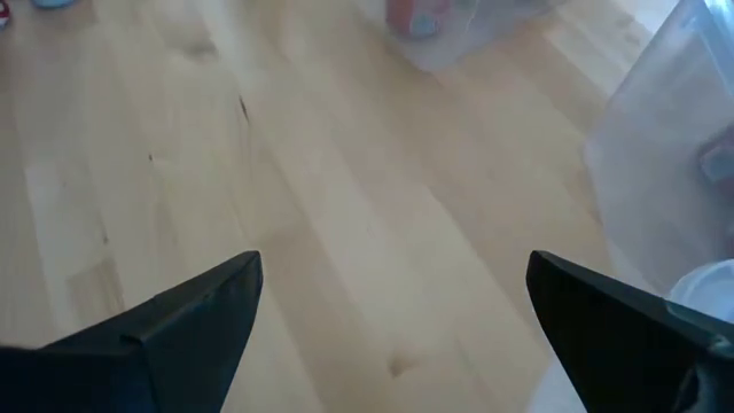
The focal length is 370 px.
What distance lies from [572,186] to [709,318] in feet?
0.818

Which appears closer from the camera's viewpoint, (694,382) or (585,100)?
(694,382)

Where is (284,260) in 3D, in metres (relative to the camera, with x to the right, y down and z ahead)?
(-0.061, 0.039, 0.274)

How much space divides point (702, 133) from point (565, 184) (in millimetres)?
132

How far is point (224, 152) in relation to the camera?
31.5 cm

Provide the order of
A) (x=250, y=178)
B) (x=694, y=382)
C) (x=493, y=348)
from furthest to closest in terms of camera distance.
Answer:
(x=250, y=178) > (x=493, y=348) > (x=694, y=382)

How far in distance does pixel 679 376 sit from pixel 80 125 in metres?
0.422

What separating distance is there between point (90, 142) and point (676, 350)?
0.402 m

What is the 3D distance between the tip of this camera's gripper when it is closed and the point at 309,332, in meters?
0.165

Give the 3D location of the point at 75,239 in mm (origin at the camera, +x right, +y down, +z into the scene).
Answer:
(-226, 24, 284)

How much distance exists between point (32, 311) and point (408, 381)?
0.269 m

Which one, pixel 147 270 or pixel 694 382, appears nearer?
pixel 694 382

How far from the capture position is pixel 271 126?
325mm

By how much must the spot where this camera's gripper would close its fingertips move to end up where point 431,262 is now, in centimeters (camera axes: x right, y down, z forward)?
(3.6, 2.1, 16.2)

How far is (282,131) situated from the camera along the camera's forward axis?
0.322 m

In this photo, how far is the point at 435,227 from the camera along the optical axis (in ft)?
0.924

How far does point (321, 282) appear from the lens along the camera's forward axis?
0.266 meters

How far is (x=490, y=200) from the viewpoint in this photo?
0.290 metres

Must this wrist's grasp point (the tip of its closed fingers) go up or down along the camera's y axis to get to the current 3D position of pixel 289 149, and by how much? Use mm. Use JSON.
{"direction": "up", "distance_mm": 67}

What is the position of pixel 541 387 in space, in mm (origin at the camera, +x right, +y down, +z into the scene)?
(111, 114, 235)

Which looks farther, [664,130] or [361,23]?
[361,23]

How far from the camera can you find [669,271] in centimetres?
26.4

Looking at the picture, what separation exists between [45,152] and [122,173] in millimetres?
78

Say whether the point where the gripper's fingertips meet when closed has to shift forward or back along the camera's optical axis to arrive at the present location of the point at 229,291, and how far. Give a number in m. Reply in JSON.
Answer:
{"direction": "back", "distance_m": 0.026}

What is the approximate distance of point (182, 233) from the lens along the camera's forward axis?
28.5 cm

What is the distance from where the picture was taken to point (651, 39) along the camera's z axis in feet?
1.171

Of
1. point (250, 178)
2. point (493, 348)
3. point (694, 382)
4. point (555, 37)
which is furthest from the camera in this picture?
point (555, 37)
